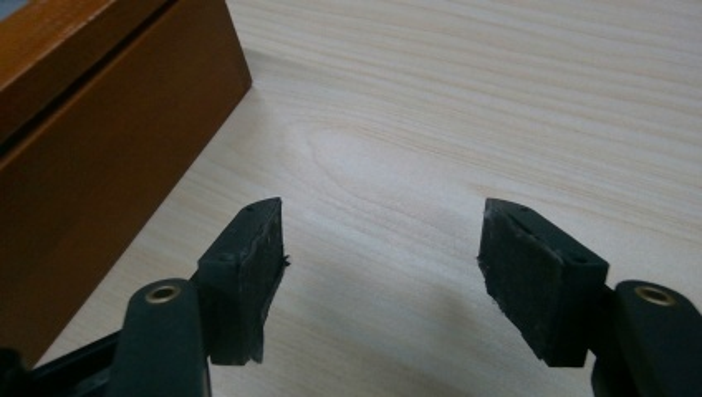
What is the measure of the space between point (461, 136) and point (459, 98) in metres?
0.022

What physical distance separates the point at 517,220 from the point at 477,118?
85 mm

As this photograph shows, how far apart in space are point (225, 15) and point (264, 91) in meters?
0.037

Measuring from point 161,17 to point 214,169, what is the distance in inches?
2.24

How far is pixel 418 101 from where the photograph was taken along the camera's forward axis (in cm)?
16.1

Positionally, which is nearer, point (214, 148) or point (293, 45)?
point (214, 148)

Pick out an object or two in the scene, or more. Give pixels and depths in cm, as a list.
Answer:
- box [106, 124]: 10.7 cm

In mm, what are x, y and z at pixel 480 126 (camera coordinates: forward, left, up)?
(152, -56, 31)

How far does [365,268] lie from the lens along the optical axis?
12.4 cm

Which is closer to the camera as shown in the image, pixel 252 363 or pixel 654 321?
pixel 654 321

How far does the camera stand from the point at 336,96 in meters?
0.164

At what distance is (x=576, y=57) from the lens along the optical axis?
0.558ft

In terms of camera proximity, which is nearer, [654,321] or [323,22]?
[654,321]

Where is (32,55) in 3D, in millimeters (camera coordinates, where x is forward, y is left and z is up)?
(87, 77, 35)

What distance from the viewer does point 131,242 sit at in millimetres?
132

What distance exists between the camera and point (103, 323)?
0.117 meters

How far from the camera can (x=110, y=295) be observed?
12.2cm

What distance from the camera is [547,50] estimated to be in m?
0.174
